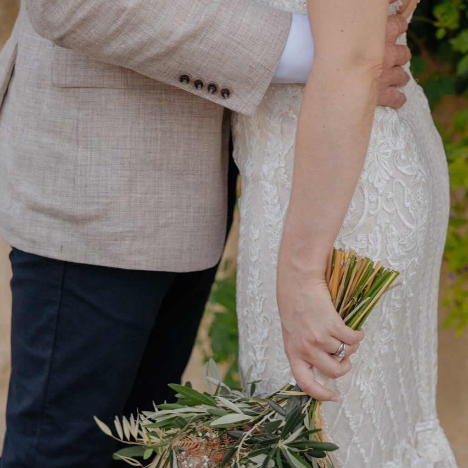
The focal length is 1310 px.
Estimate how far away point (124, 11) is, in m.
1.526
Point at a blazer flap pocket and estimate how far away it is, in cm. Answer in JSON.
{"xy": [93, 72], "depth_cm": 163.1}
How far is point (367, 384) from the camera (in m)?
1.684
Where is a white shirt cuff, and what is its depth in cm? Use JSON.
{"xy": [296, 53], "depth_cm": 156.9}
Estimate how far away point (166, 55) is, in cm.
156.1
